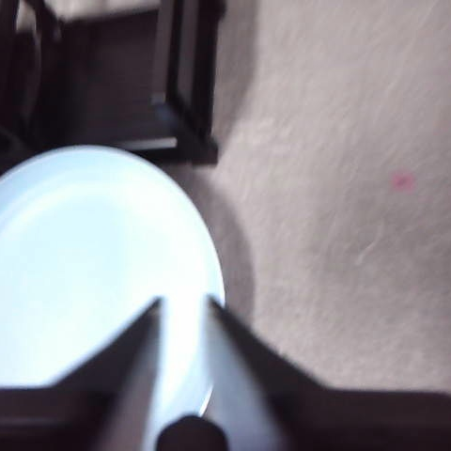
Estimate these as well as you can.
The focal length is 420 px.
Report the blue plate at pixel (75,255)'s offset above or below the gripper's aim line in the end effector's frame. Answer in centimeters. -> down: 4.5
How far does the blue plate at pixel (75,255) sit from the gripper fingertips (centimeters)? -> 15.6
